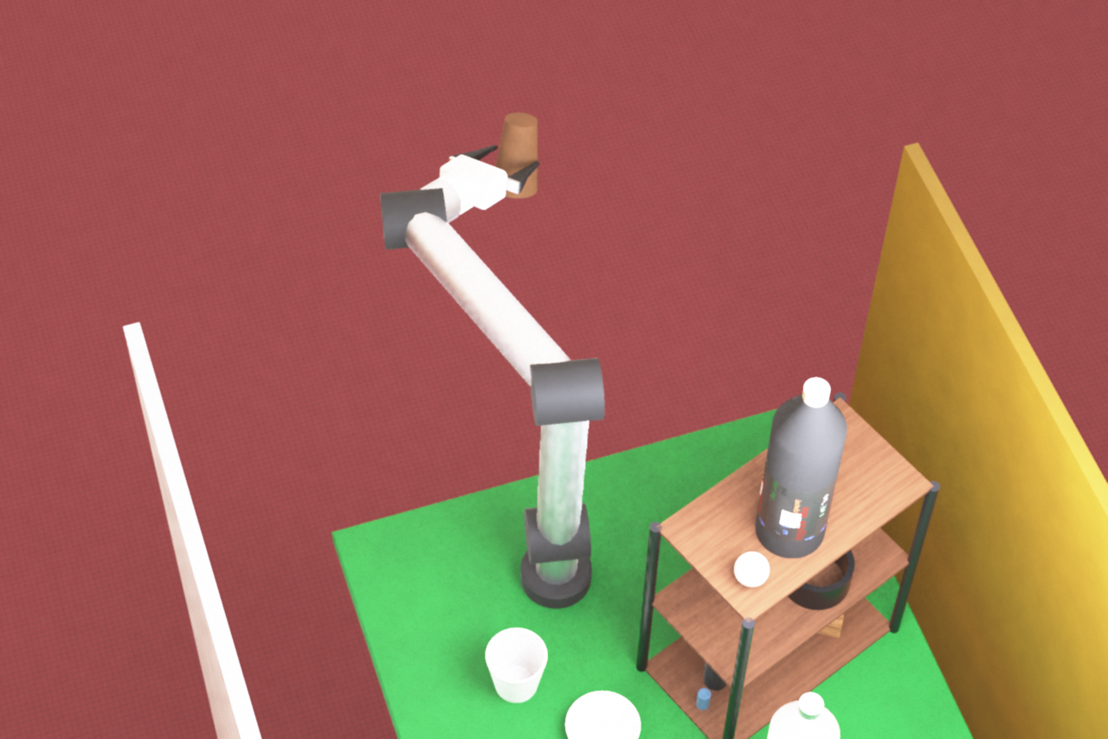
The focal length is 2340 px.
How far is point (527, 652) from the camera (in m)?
3.209
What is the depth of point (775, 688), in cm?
322.2
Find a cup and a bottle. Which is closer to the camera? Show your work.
Cup: at (518, 150), depth ≈ 326.3 cm
Bottle: at (801, 472), depth ≈ 274.9 cm
Compare the depths: 274.9 < 326.3
Closer: bottle
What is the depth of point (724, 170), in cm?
495.7
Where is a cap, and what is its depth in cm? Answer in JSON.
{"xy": [703, 699], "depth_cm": 317.5}
